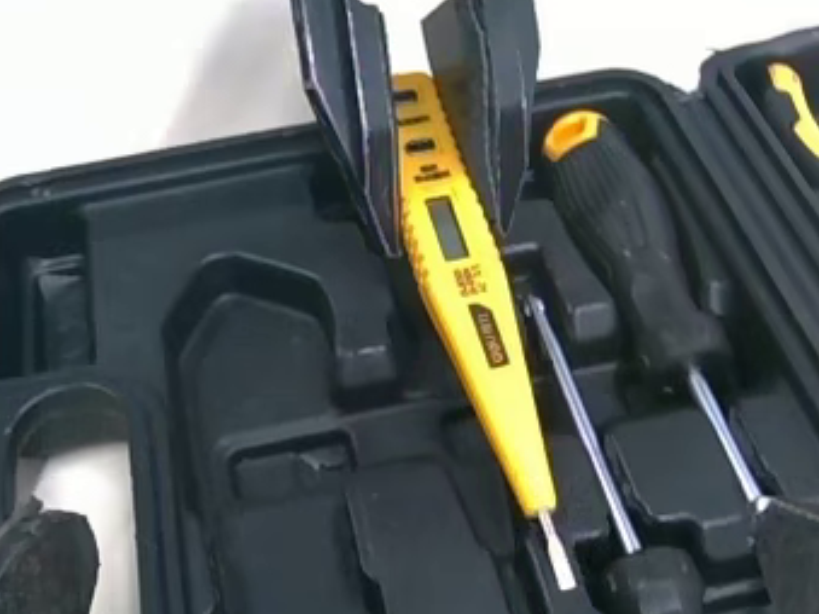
The segment joining the handle at (610, 197) and the screwdriver at (448, 238) has a length of 5 cm.
To grasp the handle at (610, 197), the gripper must open about 2 cm.
